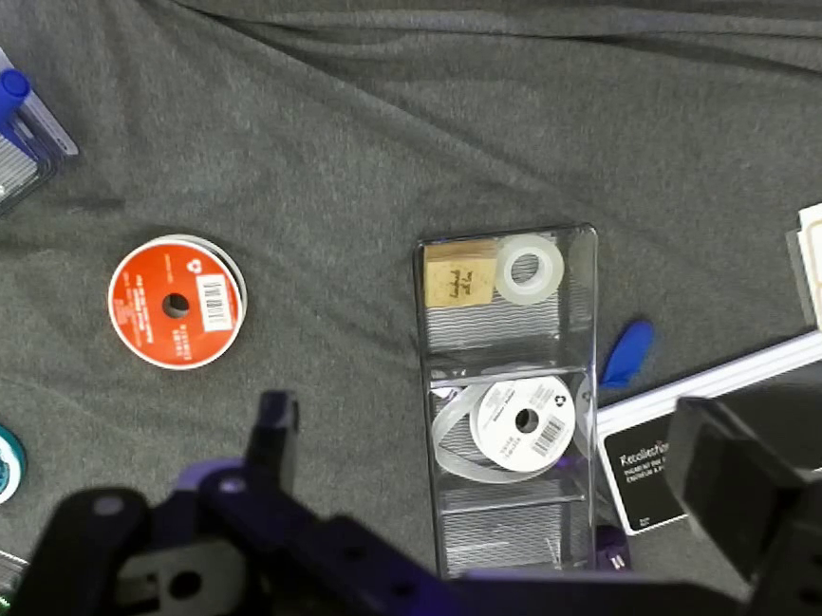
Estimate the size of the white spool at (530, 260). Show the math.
Real size ≈ 5.3 cm
Edges: (530, 234), (530, 304)
Apparent size = 304 − 234 = 70 px
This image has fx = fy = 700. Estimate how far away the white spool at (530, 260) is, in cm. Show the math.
Depth = focal length × real size / apparent size = 700 × 5.3 / 70 = 53.0 cm
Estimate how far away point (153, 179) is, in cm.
50.7
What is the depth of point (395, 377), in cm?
56.6
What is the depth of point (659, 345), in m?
0.565
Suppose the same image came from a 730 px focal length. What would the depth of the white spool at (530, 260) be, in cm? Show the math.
Depth = focal length × real size / apparent size = 730 × 5.3 / 70 = 55.3 cm
